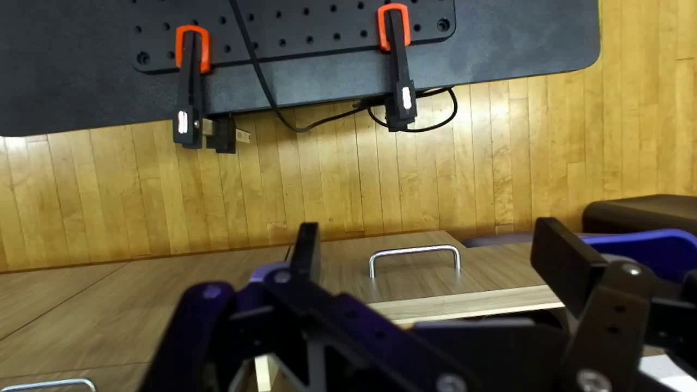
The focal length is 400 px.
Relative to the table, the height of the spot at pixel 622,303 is 318 mm.
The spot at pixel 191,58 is 29 mm above the table.
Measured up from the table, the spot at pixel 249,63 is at 0 mm.
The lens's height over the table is 399 mm.
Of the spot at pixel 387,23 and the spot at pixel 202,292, the spot at pixel 202,292 is higher.
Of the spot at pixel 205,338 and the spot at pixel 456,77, the spot at pixel 456,77 is lower.
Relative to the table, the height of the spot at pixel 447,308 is 33 mm.
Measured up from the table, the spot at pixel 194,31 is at 20 mm.
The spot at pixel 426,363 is 333 mm above the table.
